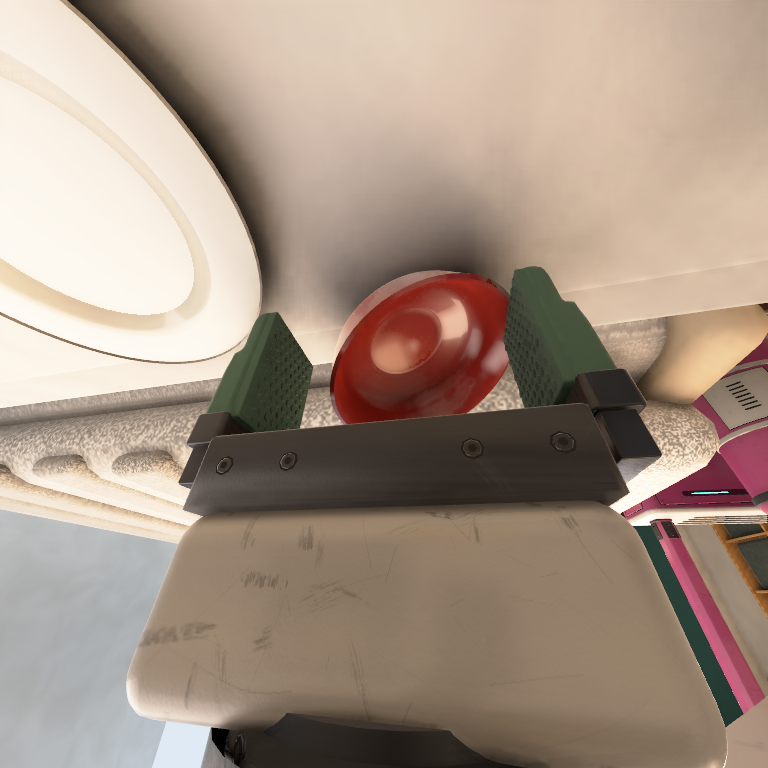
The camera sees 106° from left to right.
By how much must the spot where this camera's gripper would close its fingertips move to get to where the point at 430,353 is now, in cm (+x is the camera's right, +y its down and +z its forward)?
(2.1, 0.9, 3.2)

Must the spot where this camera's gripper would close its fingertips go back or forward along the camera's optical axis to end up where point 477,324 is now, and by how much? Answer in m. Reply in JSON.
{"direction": "forward", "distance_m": 0.018}

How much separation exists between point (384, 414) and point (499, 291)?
0.08m

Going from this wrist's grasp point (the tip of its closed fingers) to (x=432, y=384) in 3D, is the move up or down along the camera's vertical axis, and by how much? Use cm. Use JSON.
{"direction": "down", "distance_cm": 2.6}

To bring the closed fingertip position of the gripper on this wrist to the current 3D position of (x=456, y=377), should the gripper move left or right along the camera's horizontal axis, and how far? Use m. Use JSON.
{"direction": "right", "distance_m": 0.037}

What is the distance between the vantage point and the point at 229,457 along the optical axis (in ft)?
0.24

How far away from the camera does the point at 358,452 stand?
0.220 feet

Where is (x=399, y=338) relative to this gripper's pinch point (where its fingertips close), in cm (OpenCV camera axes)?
(0.3, 0.3, 1.7)

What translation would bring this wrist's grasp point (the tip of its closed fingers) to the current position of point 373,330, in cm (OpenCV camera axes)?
(-1.0, 0.0, 0.8)

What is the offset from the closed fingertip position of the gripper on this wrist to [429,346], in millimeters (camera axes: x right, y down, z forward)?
(20, 5, 28)

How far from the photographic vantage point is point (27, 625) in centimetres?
271.2

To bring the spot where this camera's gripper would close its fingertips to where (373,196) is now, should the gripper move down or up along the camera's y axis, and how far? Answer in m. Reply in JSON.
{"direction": "up", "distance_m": 0.045}

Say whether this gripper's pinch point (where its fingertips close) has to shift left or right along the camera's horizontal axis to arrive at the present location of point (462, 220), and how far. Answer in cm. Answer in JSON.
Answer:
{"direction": "right", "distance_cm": 2.6}

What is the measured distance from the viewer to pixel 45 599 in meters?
2.85

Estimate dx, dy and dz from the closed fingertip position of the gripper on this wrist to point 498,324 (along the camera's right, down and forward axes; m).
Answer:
(0.049, -0.003, 0.008)

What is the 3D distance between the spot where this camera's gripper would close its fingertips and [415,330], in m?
0.02

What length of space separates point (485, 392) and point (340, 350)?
0.09 meters

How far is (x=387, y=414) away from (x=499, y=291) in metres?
0.08

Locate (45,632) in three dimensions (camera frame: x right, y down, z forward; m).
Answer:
(-3.330, 2.445, 2.823)

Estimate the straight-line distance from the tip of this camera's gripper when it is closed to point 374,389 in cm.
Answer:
4.2
